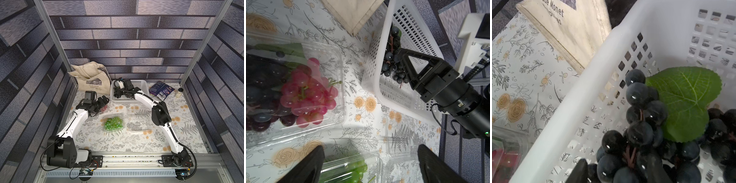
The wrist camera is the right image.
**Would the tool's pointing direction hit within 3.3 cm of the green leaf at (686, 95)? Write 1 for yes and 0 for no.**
0

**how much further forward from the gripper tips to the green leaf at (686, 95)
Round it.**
0.05 m.

